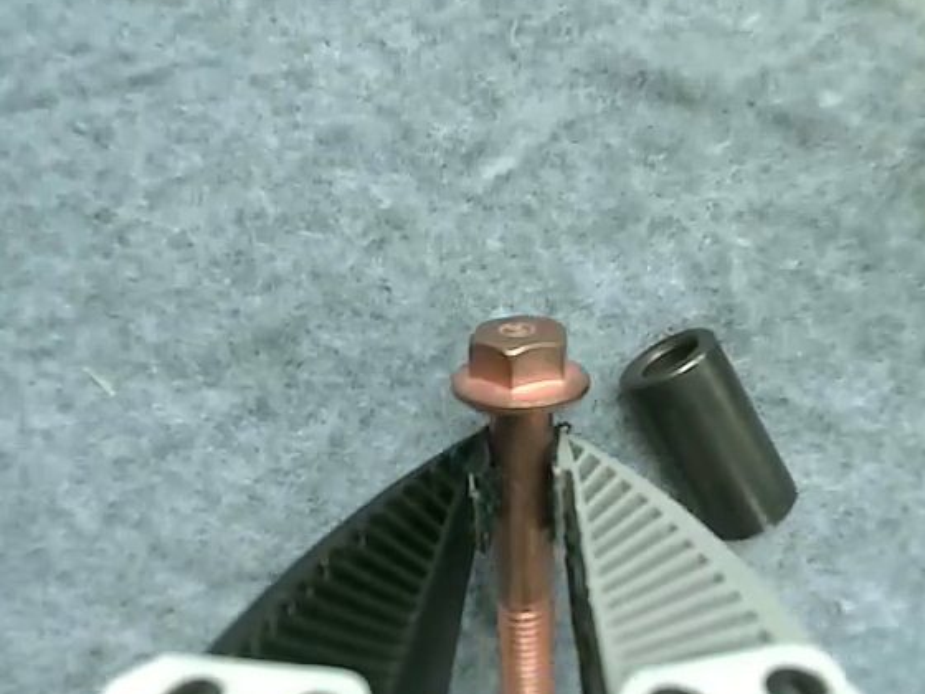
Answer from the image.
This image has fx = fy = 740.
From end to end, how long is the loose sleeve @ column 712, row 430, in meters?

about 0.037m

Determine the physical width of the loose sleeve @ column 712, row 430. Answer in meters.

about 0.018m

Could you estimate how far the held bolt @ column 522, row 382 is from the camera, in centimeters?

about 11.2cm

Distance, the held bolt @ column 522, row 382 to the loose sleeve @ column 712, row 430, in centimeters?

about 3.5cm

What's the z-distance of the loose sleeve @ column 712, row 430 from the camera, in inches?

about 4.9in

